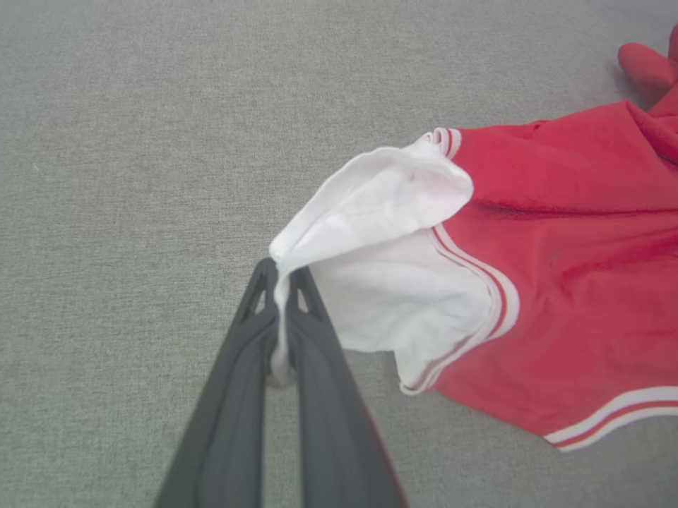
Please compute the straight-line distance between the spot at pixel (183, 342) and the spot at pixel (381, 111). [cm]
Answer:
19.5 cm
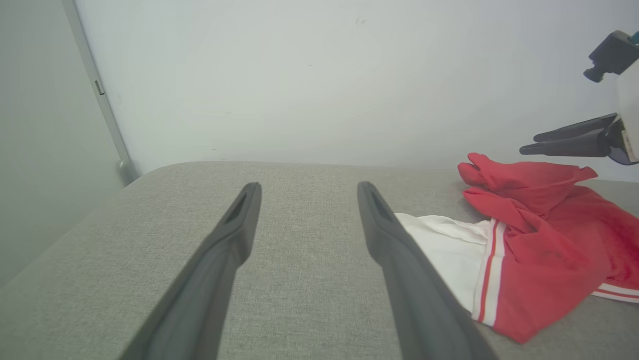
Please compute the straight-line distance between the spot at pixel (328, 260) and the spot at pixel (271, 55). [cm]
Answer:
47.9 cm
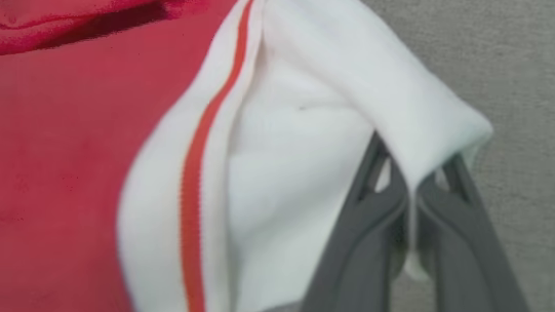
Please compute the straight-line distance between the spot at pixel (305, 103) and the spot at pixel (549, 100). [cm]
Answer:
14.6 cm
